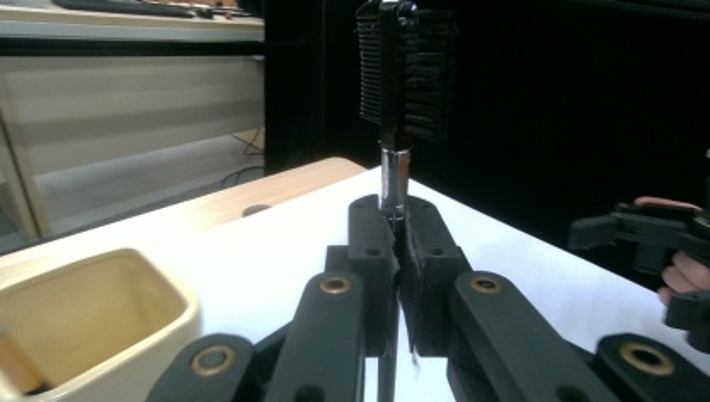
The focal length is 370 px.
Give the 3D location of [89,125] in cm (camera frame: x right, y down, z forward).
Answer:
(-90.6, -25.9, 125.0)

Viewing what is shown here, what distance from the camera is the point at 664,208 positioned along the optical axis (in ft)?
0.98

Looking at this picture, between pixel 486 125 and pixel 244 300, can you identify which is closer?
pixel 244 300

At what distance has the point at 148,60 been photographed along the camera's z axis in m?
1.31

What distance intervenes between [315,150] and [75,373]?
4.566ft

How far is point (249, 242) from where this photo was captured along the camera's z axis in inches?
16.30

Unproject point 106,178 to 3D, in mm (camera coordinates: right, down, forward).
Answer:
(-1048, -97, 1545)

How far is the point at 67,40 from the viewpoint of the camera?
794mm

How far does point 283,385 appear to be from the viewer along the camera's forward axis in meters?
0.05

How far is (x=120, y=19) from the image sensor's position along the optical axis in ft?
3.80

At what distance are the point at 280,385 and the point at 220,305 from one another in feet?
1.02

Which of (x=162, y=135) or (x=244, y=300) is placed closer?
(x=244, y=300)

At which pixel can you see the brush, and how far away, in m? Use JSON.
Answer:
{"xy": [402, 68], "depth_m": 0.080}

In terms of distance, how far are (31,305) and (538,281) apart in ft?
1.51

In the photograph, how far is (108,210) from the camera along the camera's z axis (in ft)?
4.81

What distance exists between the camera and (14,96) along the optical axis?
3.508 ft

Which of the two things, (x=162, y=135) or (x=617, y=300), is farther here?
(x=162, y=135)

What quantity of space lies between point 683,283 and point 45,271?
17.12 inches
